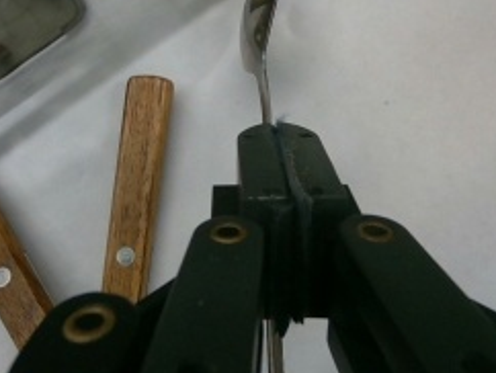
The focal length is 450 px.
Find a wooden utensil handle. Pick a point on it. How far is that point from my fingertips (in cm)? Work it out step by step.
Where the fingertips would meet: at (275, 158), depth ≈ 11.4 cm
Wooden utensil handle: at (146, 109), depth ≈ 15.4 cm
Forward = object depth − fingertip depth = 15.4 − 11.4 = 4.0 cm
Right of the fingertips ≈ -4.1 cm
Down from the fingertips ≈ -1.4 cm
Distance = √(forward² + right² + down²) = √(4.0² + (-4.1)² + (-1.4)²) = 5.9 cm
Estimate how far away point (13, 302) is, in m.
0.135
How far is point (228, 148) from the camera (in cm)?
16.3
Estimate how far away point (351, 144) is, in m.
0.165
